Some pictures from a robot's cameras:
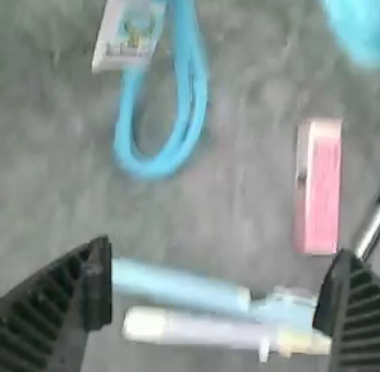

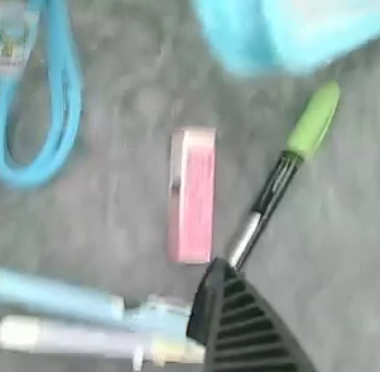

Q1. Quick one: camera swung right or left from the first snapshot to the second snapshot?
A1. right

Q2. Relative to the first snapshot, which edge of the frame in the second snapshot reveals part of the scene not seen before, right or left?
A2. right

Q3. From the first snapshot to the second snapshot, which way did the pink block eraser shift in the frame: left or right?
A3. left

